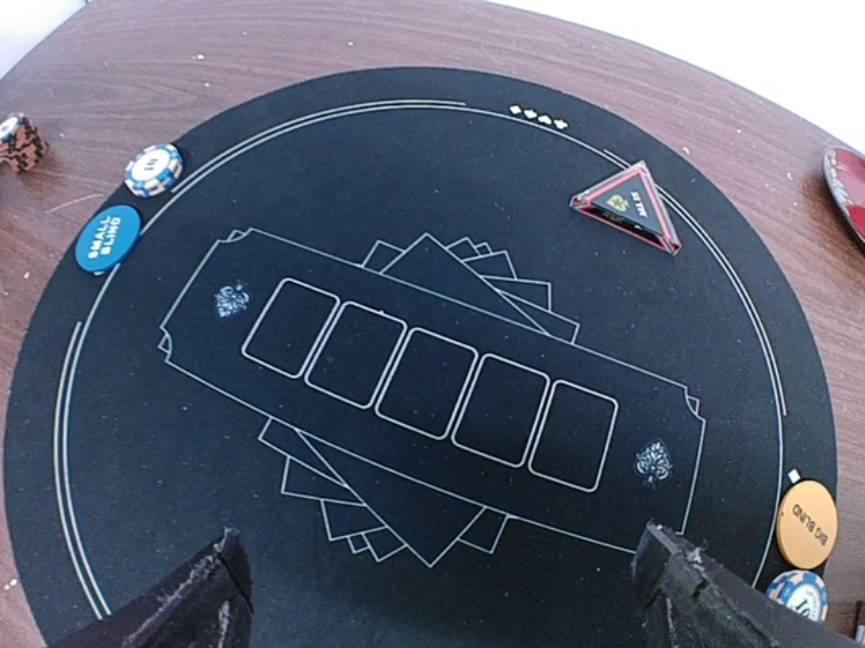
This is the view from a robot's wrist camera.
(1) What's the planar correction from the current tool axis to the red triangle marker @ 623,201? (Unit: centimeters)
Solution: 10.7 centimetres to the right, 5.1 centimetres up
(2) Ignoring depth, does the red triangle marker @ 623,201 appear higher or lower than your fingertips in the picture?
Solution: higher
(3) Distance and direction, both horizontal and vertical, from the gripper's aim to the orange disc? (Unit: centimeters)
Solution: 19.2 centimetres to the right, 8.2 centimetres down
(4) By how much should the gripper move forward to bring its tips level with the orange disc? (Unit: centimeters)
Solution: 5.1 centimetres
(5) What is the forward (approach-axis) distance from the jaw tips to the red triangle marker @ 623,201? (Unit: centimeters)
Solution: 19.7 centimetres
